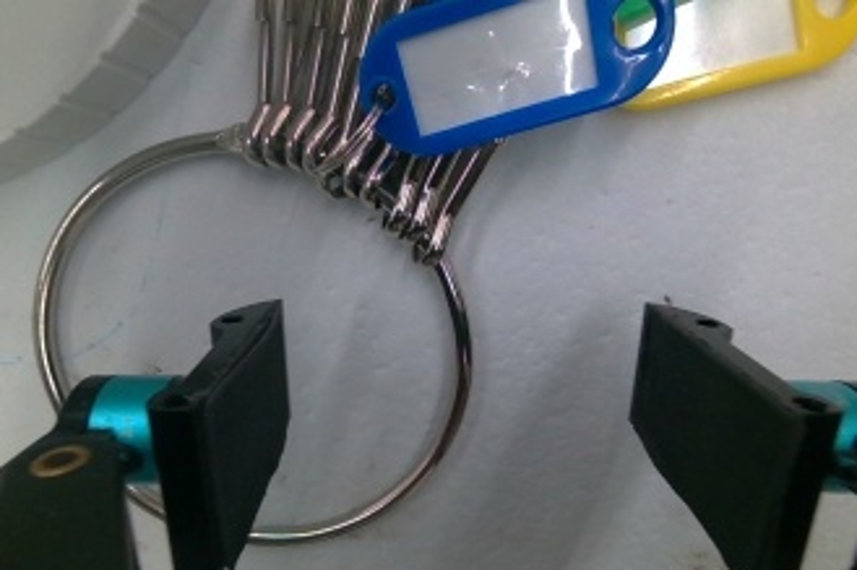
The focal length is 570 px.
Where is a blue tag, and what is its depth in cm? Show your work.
Position in the image: (480, 68)
Opposite edges: (360, 78), (652, 78)
Apparent size = 652 - 360 = 292 px
Physical size ≈ 4.4 cm
Distance from the camera = focal length × physical size / apparent size = 570 × 4.4 / 292 = 8.6 cm
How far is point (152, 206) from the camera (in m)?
0.11
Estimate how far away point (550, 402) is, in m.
0.11
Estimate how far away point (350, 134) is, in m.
0.10
